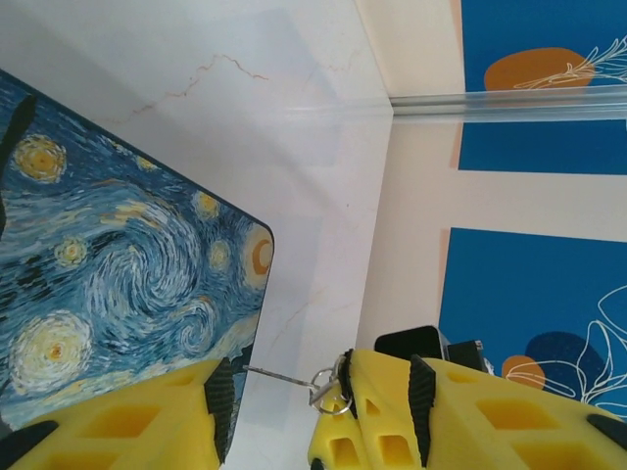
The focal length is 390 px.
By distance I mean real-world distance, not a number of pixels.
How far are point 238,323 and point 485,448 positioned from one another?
15.4cm

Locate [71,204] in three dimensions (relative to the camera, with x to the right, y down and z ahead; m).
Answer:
(-0.071, -0.008, 0.111)

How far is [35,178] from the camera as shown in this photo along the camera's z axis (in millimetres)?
102

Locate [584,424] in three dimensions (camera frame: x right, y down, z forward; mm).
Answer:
(43, 31, 61)

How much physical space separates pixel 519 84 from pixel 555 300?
365 mm

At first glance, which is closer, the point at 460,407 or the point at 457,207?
the point at 460,407

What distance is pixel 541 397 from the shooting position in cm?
7.0

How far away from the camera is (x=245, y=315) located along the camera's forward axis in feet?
0.660

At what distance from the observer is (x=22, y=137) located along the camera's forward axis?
0.321ft

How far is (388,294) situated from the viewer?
0.698 metres

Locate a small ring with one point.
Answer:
(329,387)

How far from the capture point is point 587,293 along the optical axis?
590 millimetres

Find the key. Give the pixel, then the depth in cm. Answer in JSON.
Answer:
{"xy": [269, 372], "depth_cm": 38.3}

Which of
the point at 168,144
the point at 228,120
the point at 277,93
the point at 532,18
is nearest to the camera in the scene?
the point at 168,144

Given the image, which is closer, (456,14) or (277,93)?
(277,93)

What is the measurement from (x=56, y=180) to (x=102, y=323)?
48 millimetres

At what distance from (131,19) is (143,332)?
0.561 ft

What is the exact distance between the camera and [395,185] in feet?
2.455

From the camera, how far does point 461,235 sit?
2.237 feet
